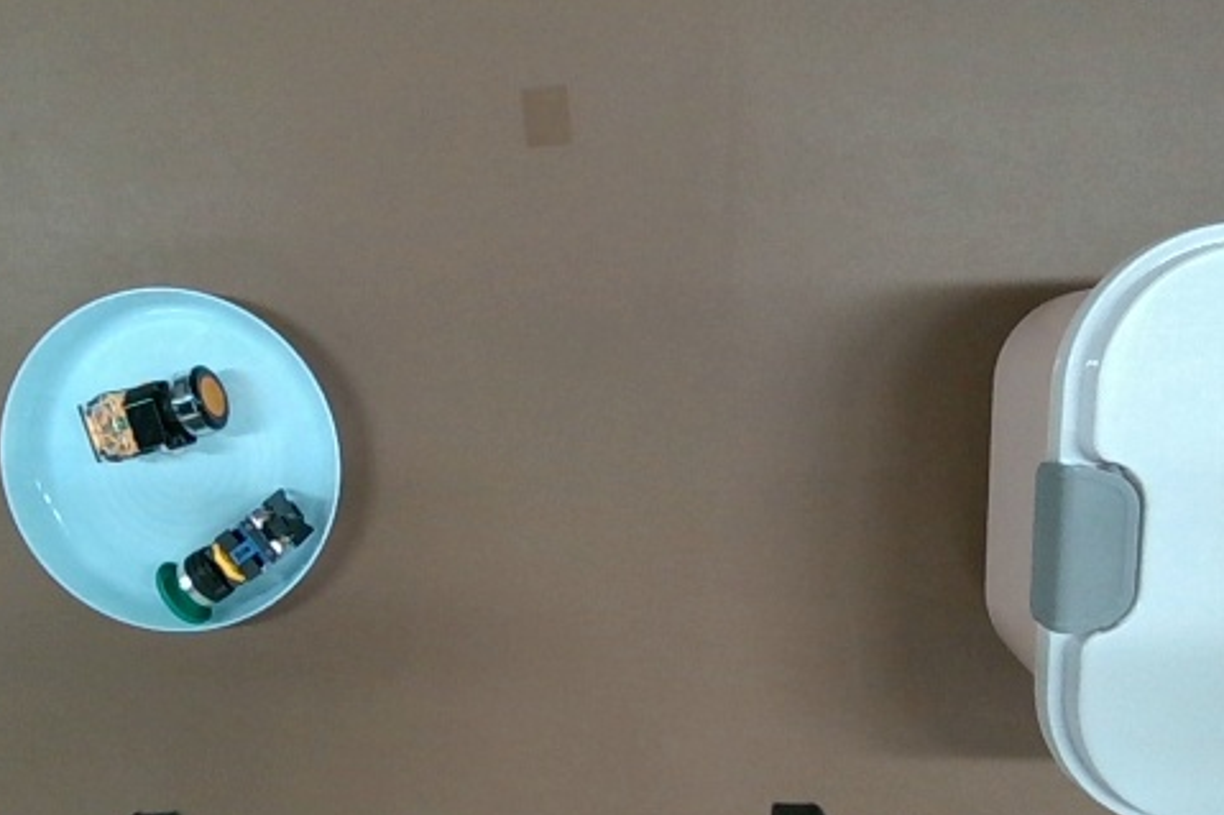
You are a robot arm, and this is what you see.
[request] 30 cm: is the light blue plate located at column 98, row 525 wider than that? (yes/no)
[reply] No.
